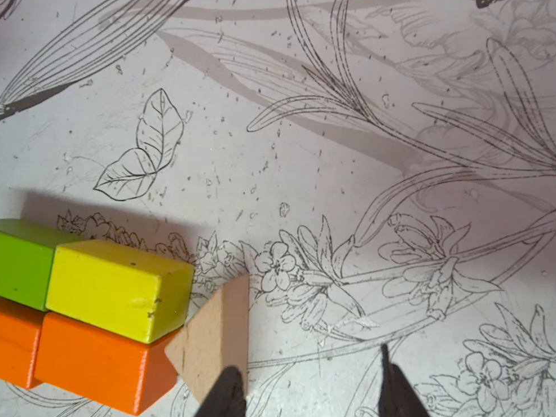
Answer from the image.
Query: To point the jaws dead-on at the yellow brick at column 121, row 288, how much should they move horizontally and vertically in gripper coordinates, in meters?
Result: left 0.086 metres, down 0.034 metres
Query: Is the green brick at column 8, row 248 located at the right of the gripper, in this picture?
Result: nope
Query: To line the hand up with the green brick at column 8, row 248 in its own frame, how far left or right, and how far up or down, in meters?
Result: left 0.152 metres, down 0.030 metres
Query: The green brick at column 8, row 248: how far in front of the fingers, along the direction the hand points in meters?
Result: ~0.092 metres
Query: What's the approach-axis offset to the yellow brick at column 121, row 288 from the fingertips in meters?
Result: ~0.071 metres
